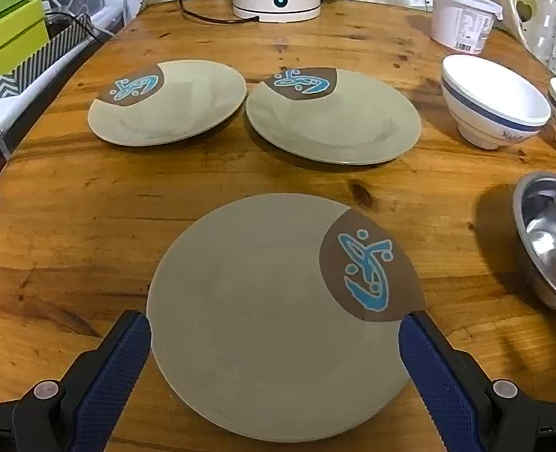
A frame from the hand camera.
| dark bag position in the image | No dark bag in this image |
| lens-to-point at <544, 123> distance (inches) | 9.1 |
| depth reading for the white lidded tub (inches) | 15.7 |
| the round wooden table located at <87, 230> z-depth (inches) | 9.0 |
